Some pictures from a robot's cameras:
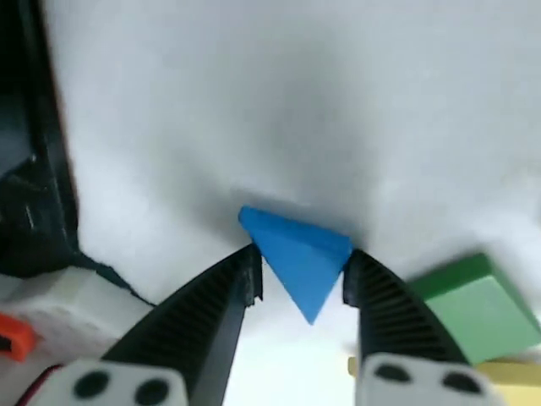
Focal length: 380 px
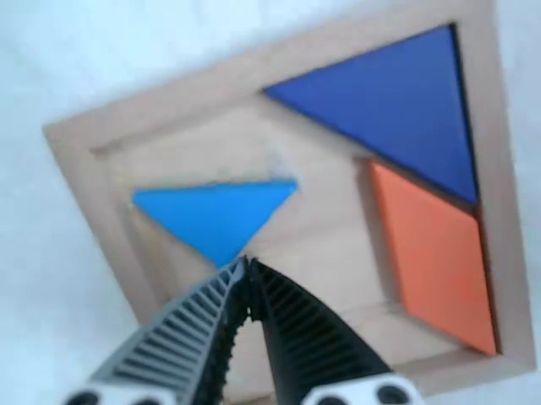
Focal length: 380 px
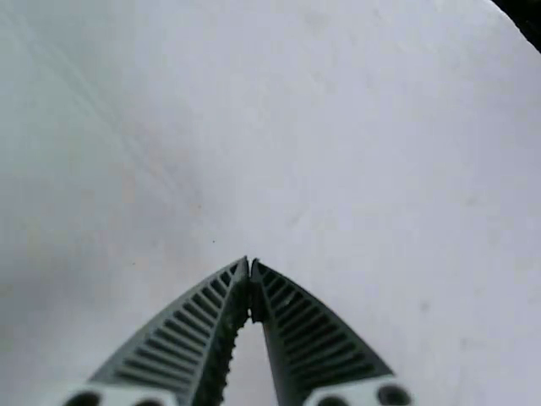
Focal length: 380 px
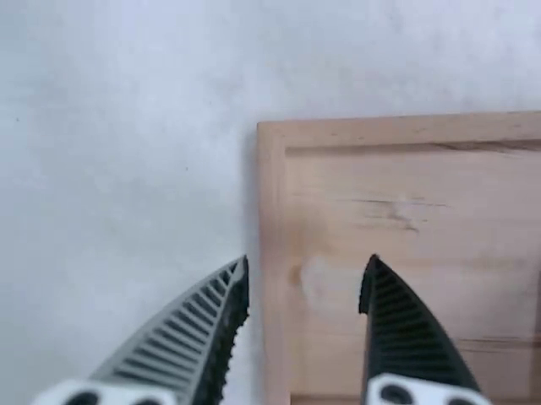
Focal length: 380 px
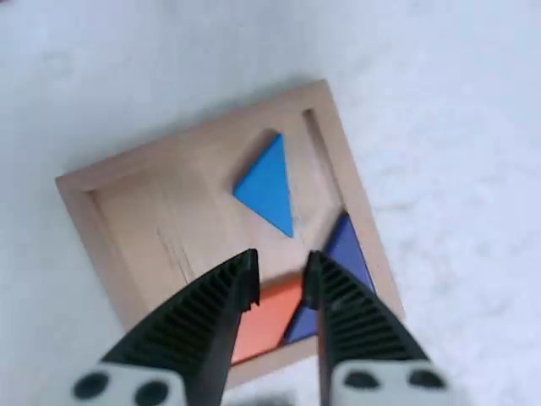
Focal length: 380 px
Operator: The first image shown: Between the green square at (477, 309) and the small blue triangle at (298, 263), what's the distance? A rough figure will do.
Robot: roughly 6cm
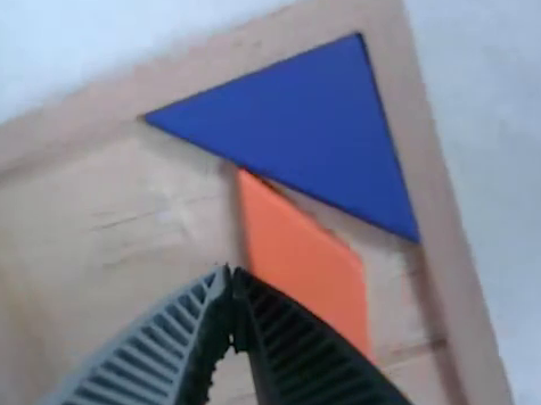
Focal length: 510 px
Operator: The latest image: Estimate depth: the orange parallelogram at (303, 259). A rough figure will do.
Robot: roughly 12cm
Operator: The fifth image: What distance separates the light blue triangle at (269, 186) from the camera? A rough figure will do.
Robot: roughly 16cm
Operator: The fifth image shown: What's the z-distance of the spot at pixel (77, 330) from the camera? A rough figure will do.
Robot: roughly 17cm
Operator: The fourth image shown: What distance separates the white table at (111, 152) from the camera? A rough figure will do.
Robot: roughly 15cm
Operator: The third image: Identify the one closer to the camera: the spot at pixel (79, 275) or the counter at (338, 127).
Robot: the spot at pixel (79, 275)
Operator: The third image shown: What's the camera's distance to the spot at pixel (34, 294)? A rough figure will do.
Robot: roughly 15cm
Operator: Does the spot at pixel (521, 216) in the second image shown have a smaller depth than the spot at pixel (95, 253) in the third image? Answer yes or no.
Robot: yes
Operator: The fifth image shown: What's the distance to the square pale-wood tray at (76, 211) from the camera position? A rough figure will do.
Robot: roughly 16cm
